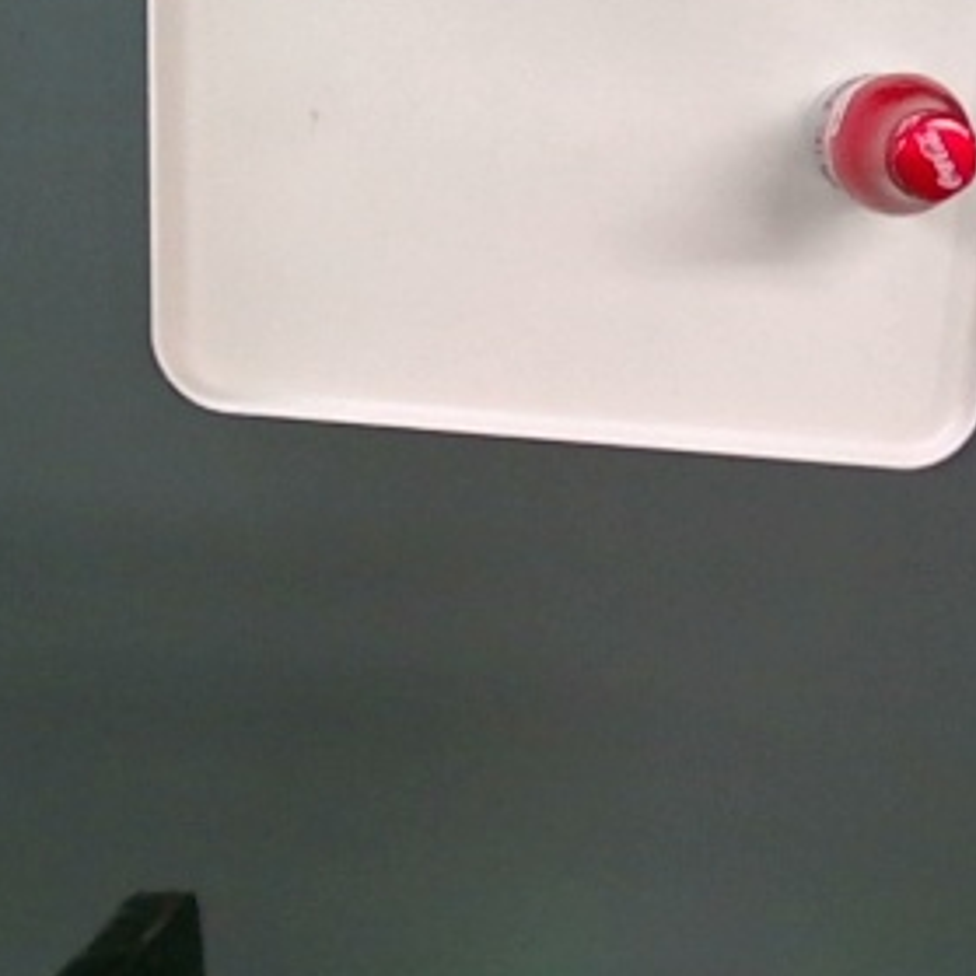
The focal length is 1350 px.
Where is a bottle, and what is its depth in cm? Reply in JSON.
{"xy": [900, 145], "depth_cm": 45.6}
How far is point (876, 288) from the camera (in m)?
0.61
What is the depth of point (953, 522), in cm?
64.2
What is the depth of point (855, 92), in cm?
52.0
